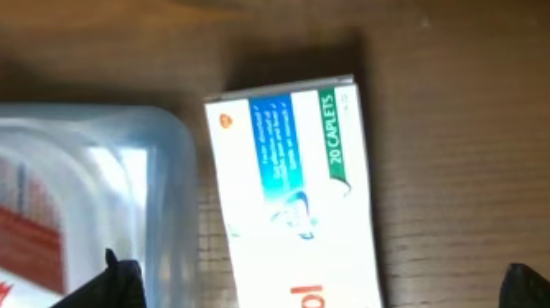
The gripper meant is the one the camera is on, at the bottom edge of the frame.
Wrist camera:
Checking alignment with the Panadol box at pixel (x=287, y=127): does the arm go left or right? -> Left
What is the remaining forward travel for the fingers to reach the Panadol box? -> 8.5 centimetres
